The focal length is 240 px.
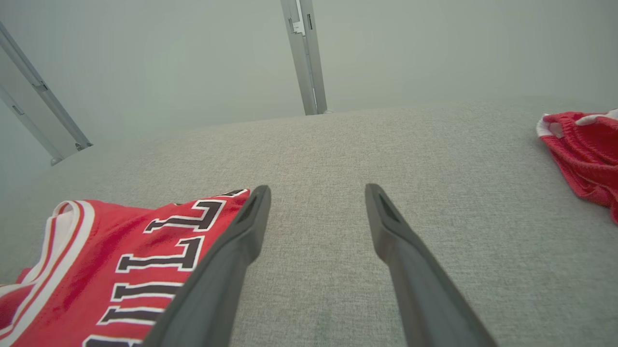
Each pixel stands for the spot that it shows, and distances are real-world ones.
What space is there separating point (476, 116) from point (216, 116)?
73.8cm

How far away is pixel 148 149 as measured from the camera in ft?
1.39

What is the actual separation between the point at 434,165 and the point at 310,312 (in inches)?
7.39

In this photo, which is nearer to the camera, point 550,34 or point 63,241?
point 63,241

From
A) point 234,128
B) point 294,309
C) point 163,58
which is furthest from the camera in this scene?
point 163,58

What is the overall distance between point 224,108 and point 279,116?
187 mm

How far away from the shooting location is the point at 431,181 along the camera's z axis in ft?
0.76

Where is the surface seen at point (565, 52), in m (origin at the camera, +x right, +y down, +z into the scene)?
(0.615, -0.290, 0.538)

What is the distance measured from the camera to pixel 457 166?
0.24 meters

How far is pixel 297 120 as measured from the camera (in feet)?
1.38

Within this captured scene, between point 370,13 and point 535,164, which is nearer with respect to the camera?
point 535,164

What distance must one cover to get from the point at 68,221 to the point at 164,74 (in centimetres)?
68.7

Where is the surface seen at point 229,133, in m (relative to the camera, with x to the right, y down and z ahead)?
(-0.143, -0.070, 0.420)

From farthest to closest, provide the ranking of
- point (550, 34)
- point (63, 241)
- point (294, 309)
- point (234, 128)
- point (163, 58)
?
point (163, 58)
point (550, 34)
point (234, 128)
point (63, 241)
point (294, 309)

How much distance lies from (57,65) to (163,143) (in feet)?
2.52

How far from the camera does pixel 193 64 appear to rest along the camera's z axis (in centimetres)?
70.5

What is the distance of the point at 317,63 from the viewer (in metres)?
0.66

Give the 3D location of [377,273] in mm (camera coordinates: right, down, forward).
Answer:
(48, 73, 171)

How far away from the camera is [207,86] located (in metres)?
0.74

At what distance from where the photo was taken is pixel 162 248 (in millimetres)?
170

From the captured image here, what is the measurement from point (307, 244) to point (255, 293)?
54 millimetres

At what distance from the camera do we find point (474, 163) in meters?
0.24

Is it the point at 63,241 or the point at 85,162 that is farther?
the point at 85,162
